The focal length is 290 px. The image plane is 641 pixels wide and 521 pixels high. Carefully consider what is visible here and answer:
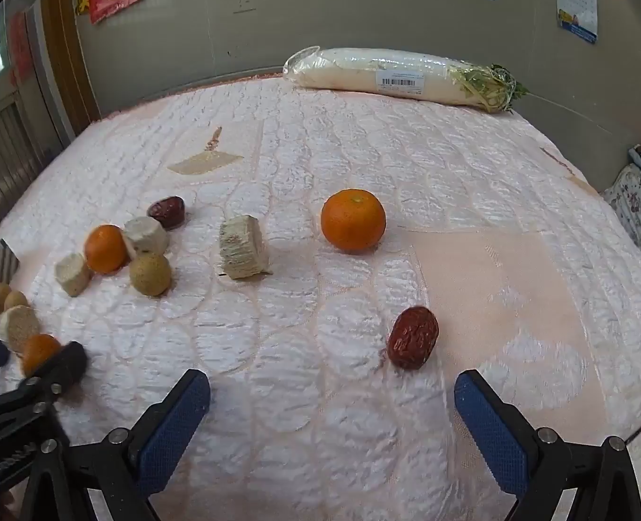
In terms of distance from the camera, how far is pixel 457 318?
0.127 meters

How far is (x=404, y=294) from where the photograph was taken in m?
0.137

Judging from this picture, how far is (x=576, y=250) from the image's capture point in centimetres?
15.3

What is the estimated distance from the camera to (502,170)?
0.221 metres

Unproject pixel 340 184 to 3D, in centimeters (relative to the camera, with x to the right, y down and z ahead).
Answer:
(1.4, -5.4, 20.3)

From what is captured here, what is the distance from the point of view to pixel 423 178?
0.207 metres

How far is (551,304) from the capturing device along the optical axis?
126 mm

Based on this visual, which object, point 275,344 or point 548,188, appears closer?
point 275,344

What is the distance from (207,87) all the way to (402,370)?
56.8 centimetres

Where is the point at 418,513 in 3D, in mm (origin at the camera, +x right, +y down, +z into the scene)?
(36, 91, 71)

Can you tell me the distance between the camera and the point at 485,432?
0.071 m

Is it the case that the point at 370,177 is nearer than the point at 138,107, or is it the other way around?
the point at 370,177

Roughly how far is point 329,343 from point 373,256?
5.6cm

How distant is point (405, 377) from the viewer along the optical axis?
0.110m

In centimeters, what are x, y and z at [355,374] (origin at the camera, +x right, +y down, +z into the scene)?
(1.5, 4.7, 11.2)

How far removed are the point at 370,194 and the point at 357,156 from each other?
0.093 m

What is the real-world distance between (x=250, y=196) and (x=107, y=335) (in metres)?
0.131

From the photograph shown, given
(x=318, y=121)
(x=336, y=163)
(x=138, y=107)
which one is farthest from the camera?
(x=138, y=107)

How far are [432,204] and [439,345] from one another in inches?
4.11

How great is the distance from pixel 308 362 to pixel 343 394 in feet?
0.066

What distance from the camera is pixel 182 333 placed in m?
0.127

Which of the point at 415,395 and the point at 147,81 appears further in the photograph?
the point at 147,81

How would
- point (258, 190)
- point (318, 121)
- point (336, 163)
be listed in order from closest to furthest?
point (258, 190)
point (336, 163)
point (318, 121)
